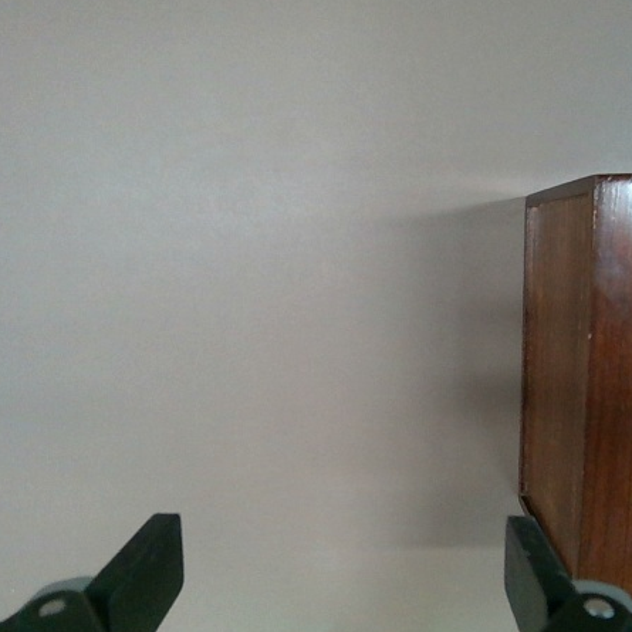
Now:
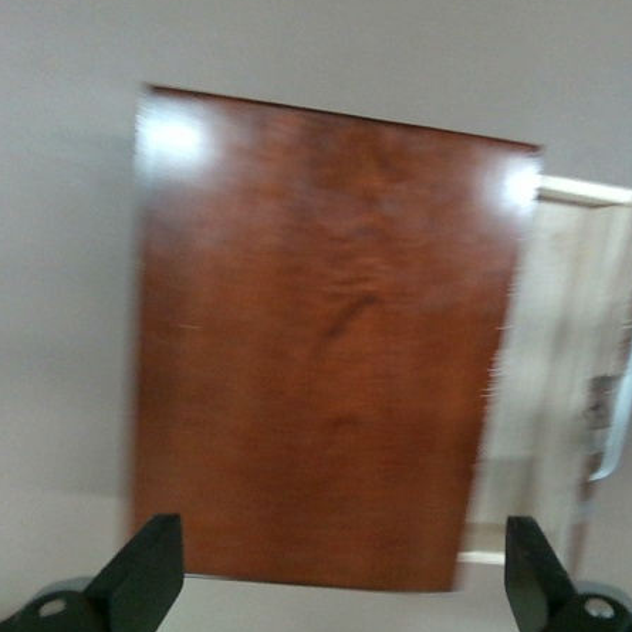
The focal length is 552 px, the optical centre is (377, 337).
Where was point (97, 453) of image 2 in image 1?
[425, 504]
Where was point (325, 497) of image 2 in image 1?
out of view
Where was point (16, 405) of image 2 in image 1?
[351, 468]
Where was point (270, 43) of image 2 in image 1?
[570, 103]
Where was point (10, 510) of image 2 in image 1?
[349, 564]
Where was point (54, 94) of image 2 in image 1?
[377, 182]
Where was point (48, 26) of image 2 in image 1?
[370, 123]
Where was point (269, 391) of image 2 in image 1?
out of view
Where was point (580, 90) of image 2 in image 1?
out of view
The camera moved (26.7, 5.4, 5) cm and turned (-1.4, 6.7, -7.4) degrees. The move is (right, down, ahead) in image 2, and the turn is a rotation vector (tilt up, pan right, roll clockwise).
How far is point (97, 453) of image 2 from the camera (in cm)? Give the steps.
Match in image 1: (425, 504)
Lens distortion: small
Corrected for the turn = (425, 504) rotated by (1.4, -6.7, 7.4) degrees = (340, 490)
Shift in x = 340 - 97 = 243 px
Pixels from centre = 340 - 377 = -37 px
Depth = (focal length * move right - pixels from centre * move ahead) / shift = (552 * 26.7 - (-37) * 5) / 243 = (14738.4 - (-185)) / 243 = 14923.4 / 243 = 61.4 cm
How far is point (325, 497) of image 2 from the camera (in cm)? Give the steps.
Match in image 1: out of view, so can't triangulate
Depth ~ 40.6 cm
